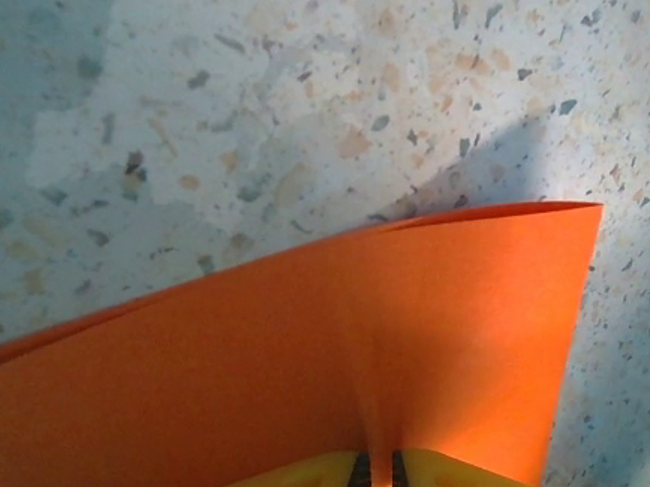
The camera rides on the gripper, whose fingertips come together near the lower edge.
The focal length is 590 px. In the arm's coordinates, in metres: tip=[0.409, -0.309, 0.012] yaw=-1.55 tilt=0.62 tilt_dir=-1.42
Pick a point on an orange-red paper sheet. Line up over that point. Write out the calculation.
Orange-red paper sheet: at (420, 331)
Going straight down, the gripper lands at: (374, 472)
Error right in the image ≈ 0.008 m
Error up in the image ≈ 0.024 m
Image right, in the arm's axes = (cos(yaw), sin(yaw)) = (cos(-1.55), sin(-1.55)) = (0.021, -1.000)
Image up, in the arm's axes = (-sin(yaw), cos(yaw)) = (1.000, 0.021)
Move = error right · image right + error up · image up = 0.008 · (0.021, -1.000) + 0.024 · (1.000, 0.021) = (0.024, -0.007) m
New position = tip + move = (0.409, -0.309) + (0.024, -0.007) = (0.433, -0.316) m
Length of the move = √(0.024² + (-0.007)²) = 0.025 m
Lined up already (within 0.02 m)? 0.025 ≥ 0.02, so no
